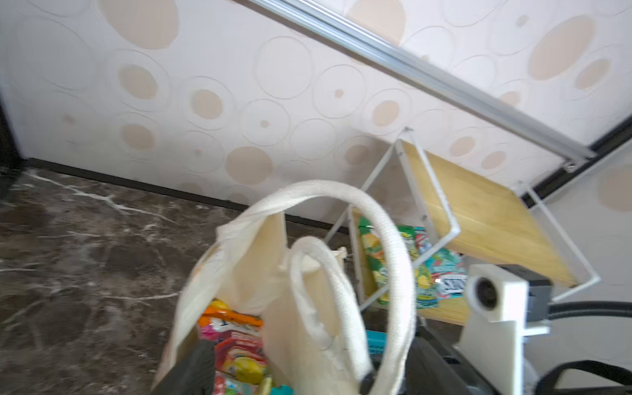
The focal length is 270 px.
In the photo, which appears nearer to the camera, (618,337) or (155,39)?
(155,39)

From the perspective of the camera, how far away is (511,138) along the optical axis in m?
0.654

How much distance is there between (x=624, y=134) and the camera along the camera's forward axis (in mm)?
643

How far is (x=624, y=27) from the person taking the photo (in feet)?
1.619

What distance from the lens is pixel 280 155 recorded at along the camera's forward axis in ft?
2.013

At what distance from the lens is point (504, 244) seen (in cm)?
39.9

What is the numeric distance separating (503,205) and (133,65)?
669mm

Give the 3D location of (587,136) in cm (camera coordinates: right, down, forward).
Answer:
(64.8, -13.6, 67.1)

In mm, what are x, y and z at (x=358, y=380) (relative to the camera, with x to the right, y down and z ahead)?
(27, 113, 178)

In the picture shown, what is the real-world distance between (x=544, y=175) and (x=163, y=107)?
37.74 inches

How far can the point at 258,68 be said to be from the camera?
0.473 metres

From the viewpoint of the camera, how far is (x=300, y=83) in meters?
0.502

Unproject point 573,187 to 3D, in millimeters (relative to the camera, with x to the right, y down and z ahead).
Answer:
(669, -25, 727)

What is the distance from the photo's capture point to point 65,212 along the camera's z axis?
47.5 cm

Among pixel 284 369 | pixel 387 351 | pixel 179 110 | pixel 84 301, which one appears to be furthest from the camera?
pixel 179 110

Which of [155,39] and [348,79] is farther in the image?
[348,79]

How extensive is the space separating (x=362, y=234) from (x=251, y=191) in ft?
0.995

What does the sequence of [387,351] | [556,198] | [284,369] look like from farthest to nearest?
[556,198], [284,369], [387,351]

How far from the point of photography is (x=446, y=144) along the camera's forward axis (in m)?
0.647

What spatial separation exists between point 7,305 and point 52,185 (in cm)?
21.4

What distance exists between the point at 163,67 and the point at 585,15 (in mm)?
710

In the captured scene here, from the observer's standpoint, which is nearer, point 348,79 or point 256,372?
point 256,372

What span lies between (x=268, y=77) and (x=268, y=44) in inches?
2.07
